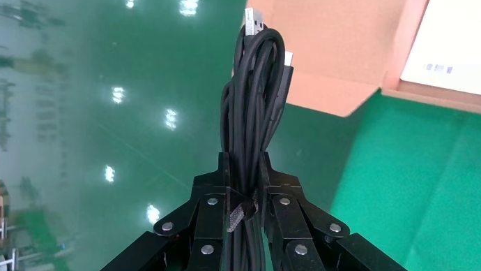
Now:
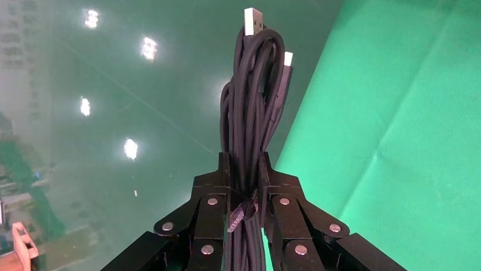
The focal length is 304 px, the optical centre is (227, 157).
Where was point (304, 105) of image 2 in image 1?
[337, 198]
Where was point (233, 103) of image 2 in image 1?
on the gripper
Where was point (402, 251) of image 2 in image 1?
out of view
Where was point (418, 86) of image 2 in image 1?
[444, 185]
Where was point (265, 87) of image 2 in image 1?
on the gripper
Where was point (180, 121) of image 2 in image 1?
hidden
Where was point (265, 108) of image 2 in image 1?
on the gripper
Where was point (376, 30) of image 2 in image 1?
[397, 136]
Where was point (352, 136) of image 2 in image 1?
[387, 228]
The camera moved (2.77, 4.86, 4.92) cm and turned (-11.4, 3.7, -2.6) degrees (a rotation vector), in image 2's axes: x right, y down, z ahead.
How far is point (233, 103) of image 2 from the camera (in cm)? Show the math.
In image 1: it moves with the camera, so can't triangulate
Depth by eye ~ 15.1 cm
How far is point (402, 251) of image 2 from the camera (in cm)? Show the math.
In image 1: out of view, so can't triangulate
Depth by eye ~ 37.7 cm
